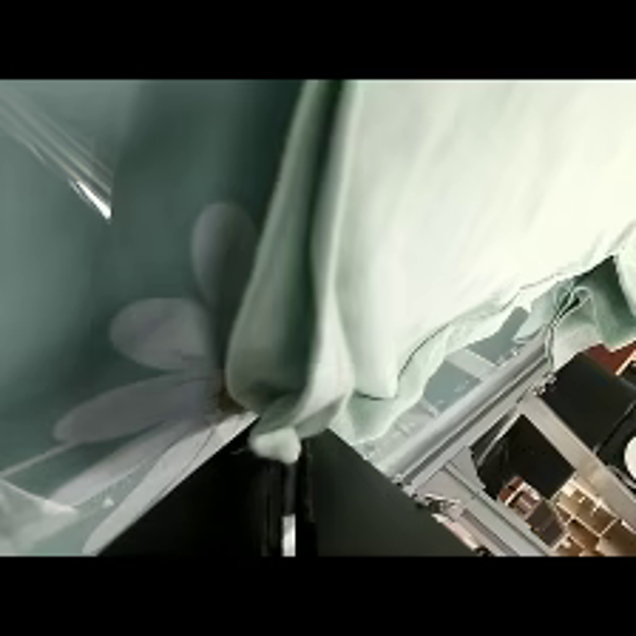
### The surface at [523, 529]: less than 0.8 m from camera?
Yep.

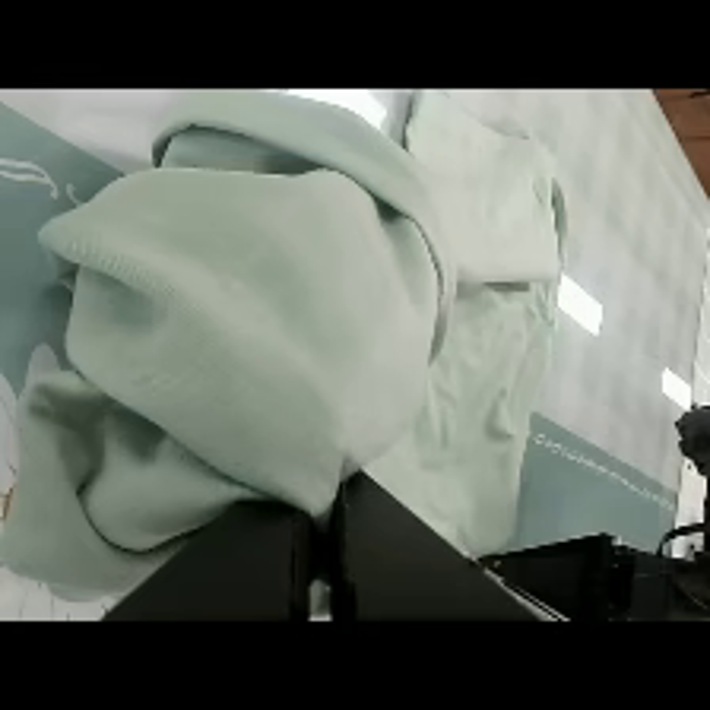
### The surface at [597, 328]: less than 0.4 m from camera?
Nope.

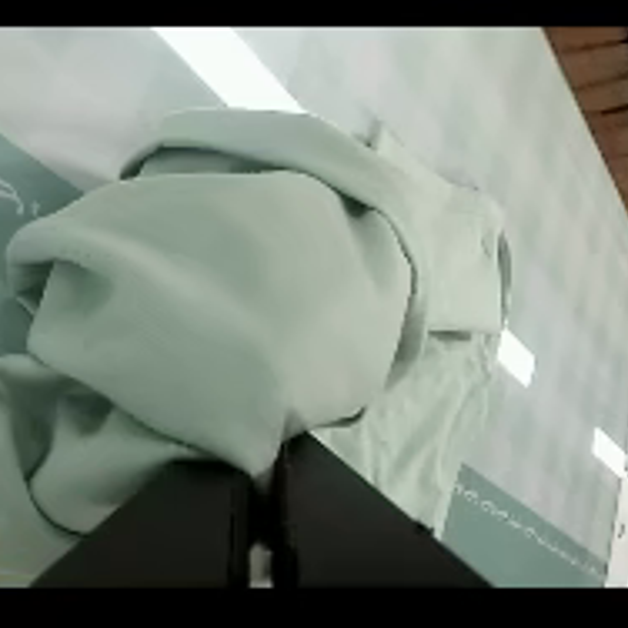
### The surface at [492, 258]: less than 0.4 m from camera?
Nope.

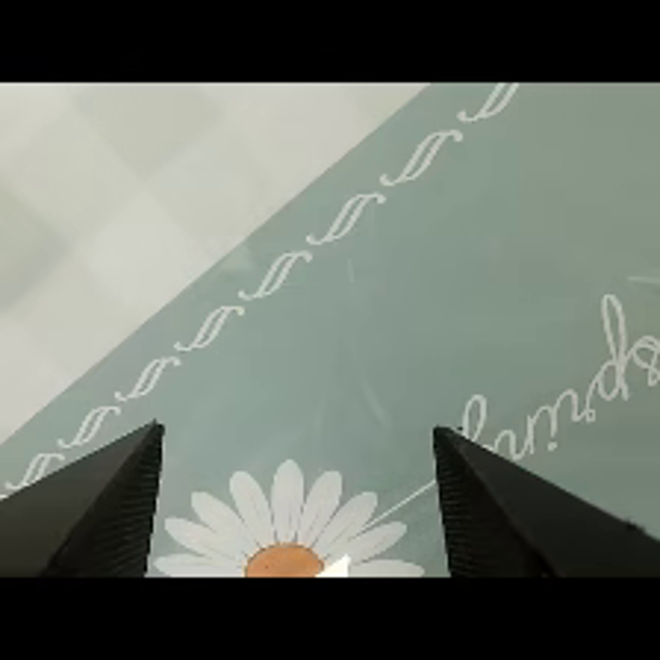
### The surface at [169, 213]: less than 0.4 m from camera?
Yep.

